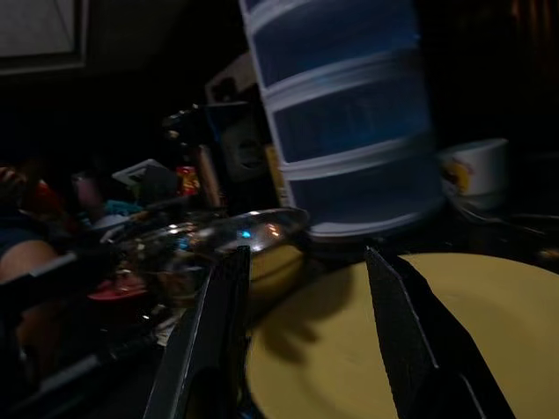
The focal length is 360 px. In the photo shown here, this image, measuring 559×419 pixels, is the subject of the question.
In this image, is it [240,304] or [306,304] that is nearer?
[240,304]

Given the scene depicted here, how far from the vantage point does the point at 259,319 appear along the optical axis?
30.1 centimetres

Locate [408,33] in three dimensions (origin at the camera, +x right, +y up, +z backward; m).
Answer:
(0.181, 0.250, -0.498)

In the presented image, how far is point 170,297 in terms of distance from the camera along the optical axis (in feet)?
1.02

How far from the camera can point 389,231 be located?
455 millimetres

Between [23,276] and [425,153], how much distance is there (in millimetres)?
447

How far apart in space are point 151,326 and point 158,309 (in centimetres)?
3.4

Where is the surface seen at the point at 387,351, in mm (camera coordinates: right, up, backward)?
(27, -36, -90)

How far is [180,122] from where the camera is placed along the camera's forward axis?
0.70 metres

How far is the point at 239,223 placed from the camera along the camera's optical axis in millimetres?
416

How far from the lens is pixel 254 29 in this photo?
0.47 metres

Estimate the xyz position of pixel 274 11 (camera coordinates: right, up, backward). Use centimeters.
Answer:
(-0.7, 24.6, -43.7)

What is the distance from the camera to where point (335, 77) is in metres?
0.42

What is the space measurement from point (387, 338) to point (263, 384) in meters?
0.15

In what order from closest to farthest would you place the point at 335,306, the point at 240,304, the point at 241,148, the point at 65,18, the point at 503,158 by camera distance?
1. the point at 240,304
2. the point at 335,306
3. the point at 503,158
4. the point at 241,148
5. the point at 65,18

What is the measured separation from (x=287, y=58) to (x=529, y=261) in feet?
1.30

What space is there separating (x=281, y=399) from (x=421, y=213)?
328 mm

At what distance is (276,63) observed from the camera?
1.664 ft

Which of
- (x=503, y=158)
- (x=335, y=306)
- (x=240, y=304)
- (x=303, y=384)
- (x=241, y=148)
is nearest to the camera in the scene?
(x=240, y=304)

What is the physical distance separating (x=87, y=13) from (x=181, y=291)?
1.13 metres

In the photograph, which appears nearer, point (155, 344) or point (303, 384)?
point (303, 384)

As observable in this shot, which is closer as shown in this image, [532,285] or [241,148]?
[532,285]

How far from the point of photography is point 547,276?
241 mm
